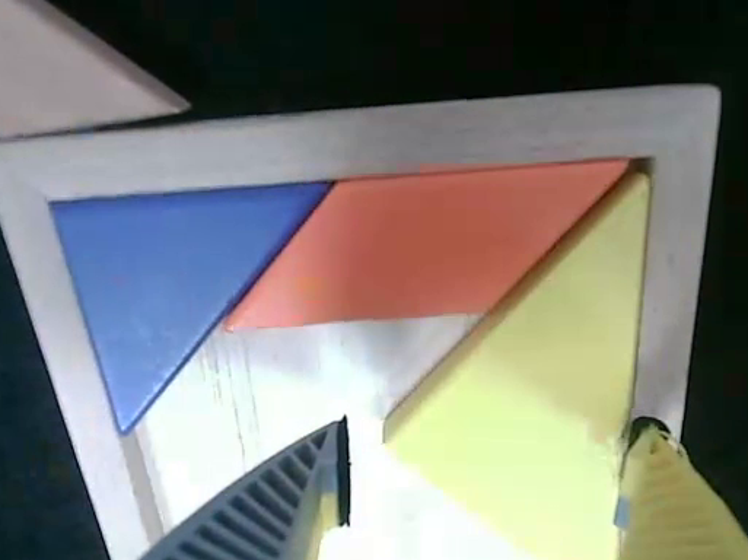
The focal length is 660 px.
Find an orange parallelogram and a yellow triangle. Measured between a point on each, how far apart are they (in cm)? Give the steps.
Orange parallelogram: at (441, 247), depth ≈ 11.6 cm
Yellow triangle: at (543, 394), depth ≈ 12.9 cm
Difference across the image ≈ 3.4 cm
Depth difference = 12.9 - 11.6 = 1.3 cm
Total distance = sqrt(difference across the image^2 + depth difference^2) = sqrt(3.4^2 + 1.3^2) = 3.6 cm
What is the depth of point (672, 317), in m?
0.123
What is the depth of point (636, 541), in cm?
9.7
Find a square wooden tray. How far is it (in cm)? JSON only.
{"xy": [352, 139], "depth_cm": 10.3}
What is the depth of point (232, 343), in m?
0.126
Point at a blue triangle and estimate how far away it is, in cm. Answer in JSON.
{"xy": [162, 276], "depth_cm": 11.7}
